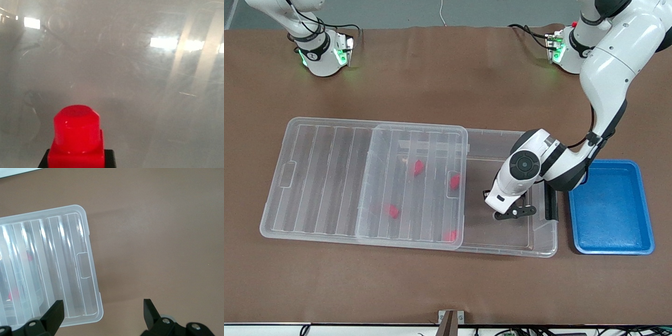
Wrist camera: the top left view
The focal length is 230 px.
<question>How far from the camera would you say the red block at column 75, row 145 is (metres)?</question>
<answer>0.121m</answer>
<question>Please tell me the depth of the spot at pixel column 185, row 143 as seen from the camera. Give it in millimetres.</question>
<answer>195mm</answer>
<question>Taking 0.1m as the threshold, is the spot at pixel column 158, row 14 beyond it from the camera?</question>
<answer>yes</answer>
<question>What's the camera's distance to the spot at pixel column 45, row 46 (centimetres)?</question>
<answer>17.2cm</answer>
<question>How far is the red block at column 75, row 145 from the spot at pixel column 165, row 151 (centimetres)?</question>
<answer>10.1cm</answer>
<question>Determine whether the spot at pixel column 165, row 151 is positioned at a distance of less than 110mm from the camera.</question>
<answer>no</answer>
